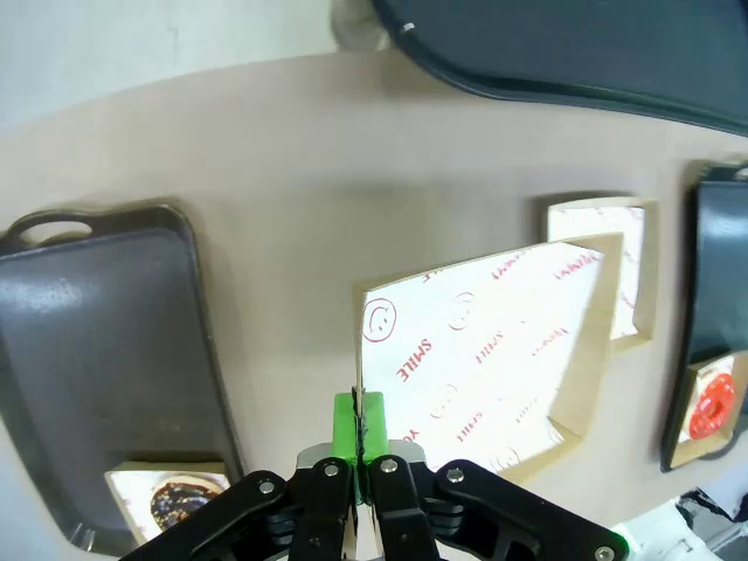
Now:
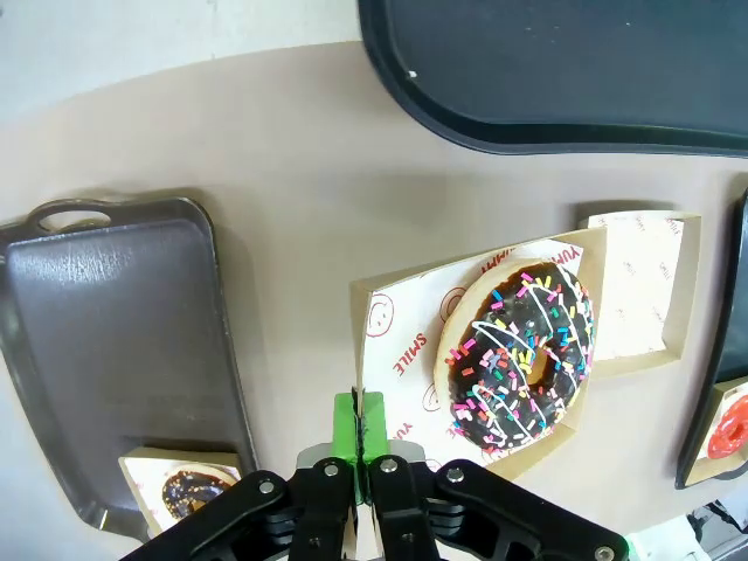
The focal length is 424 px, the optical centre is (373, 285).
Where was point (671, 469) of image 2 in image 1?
[655, 452]
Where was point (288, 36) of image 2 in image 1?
[261, 50]
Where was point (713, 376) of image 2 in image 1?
[686, 357]
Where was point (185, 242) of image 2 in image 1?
[166, 251]
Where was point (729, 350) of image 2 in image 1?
[700, 330]
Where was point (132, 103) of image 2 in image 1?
[112, 117]
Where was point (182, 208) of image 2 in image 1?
[163, 216]
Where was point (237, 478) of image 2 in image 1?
[225, 487]
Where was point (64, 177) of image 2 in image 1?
[45, 191]
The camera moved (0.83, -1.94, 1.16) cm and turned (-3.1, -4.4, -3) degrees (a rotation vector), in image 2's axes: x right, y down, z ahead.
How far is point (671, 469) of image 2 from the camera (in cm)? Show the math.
In image 1: (655, 452)
Lens distortion: too large to triangulate
Estimated depth ≈ 41.4 cm
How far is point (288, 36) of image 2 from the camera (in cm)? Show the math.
In image 1: (261, 50)
Lens distortion: too large to triangulate
Estimated depth ≈ 27.5 cm
